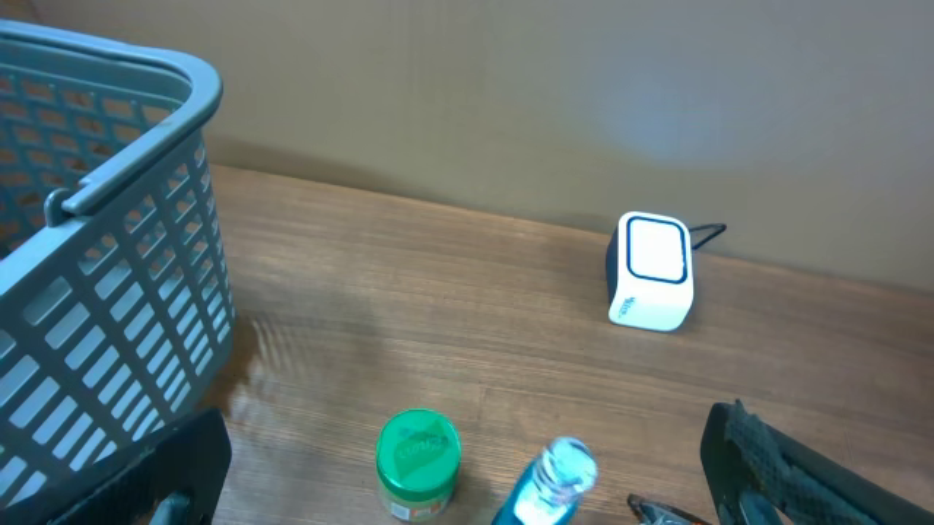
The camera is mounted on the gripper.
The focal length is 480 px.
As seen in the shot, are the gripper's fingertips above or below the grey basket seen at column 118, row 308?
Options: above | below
below
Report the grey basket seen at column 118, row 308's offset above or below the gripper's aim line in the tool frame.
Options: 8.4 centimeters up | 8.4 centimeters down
8.4 centimeters down
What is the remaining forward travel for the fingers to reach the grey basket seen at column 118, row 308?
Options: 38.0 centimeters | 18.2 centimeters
18.2 centimeters
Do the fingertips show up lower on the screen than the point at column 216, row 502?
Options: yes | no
no
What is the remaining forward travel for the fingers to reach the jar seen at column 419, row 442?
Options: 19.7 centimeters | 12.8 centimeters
19.7 centimeters
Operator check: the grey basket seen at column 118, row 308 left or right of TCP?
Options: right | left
left
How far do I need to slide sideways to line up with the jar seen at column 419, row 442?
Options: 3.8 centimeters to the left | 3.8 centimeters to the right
3.8 centimeters to the left
